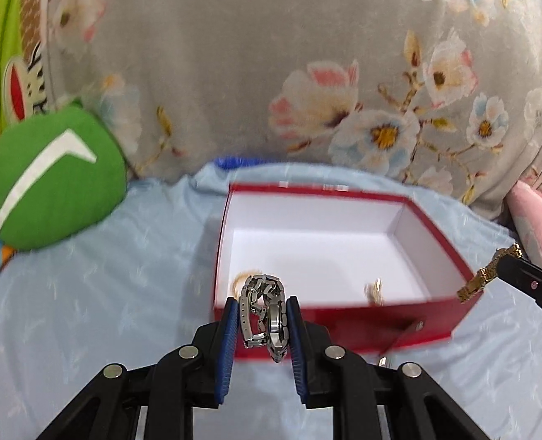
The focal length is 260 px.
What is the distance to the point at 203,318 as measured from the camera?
0.285 metres

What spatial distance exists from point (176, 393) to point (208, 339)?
1.26 inches

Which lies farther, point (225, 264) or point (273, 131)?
point (273, 131)

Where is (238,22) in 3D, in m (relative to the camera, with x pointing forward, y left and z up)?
(0.351, 0.053, 0.354)

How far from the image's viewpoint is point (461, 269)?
0.279 meters

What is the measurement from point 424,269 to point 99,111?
2.323ft

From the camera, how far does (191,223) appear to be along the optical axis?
430 mm

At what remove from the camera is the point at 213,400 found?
5.9 centimetres

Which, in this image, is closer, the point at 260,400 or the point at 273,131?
the point at 260,400

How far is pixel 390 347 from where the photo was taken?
0.254 m

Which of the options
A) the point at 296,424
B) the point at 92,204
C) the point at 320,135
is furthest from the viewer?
the point at 320,135

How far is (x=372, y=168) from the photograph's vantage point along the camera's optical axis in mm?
570

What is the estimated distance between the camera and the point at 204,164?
0.545 meters

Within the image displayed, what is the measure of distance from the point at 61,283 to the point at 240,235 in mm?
317

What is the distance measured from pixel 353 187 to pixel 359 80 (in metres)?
0.234

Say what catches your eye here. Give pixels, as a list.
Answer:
- folded silver link-metal bracelet (263, 314)

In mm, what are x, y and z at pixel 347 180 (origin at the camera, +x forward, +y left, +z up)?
(543, -169, 89)

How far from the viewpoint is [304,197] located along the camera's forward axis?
1.372 feet
